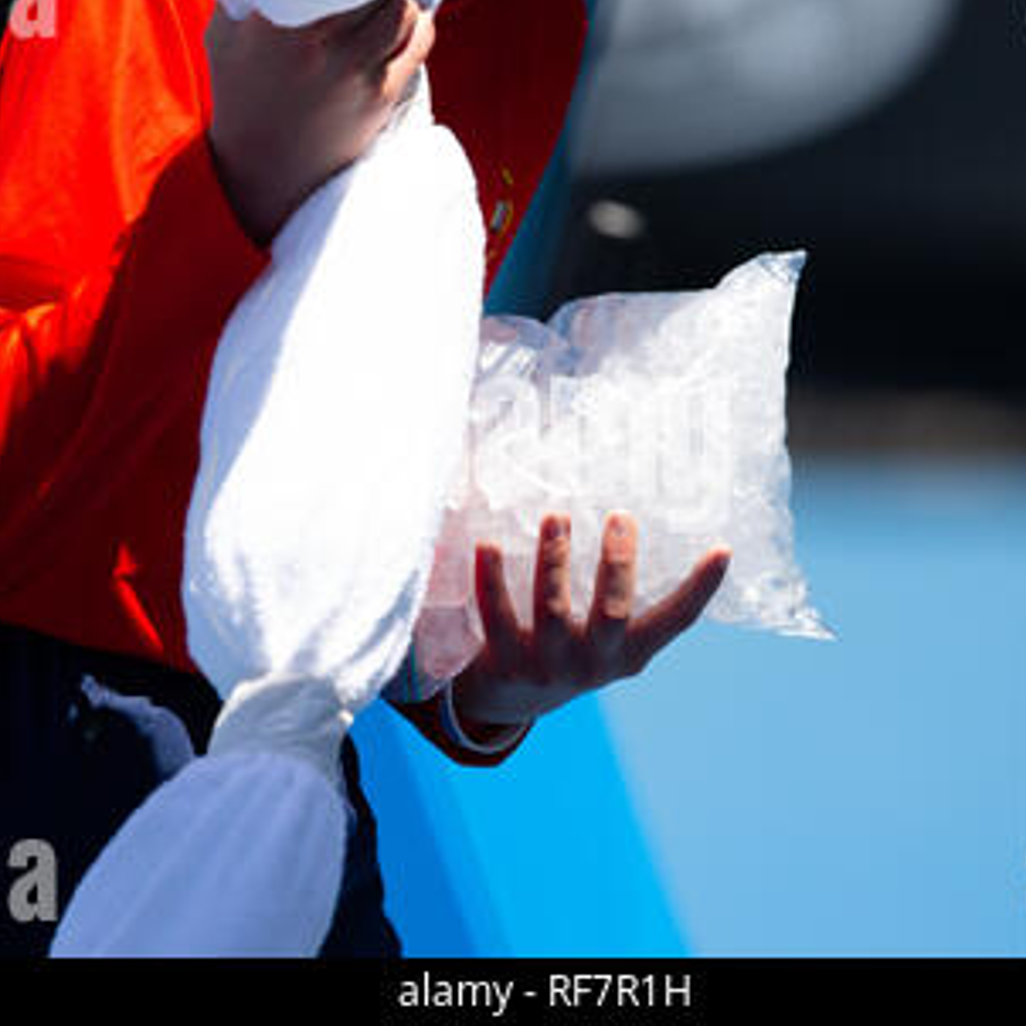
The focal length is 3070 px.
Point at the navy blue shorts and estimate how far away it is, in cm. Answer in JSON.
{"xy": [11, 783], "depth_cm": 161.4}
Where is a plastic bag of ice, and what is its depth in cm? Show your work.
Position in the image: (630, 453)
Edge pixels: (416, 630), (789, 344)
Size in pixels = sqrt((789 - 416)**2 + (630 - 344)**2) = 470 px
True size ~ 23.8 cm
Distance from the camera = focal length * true size / size in pixels = 3070 * 23.8 / 470 = 155.5 cm
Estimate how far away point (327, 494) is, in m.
1.41
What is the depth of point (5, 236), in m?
1.52
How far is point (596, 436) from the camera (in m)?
1.55
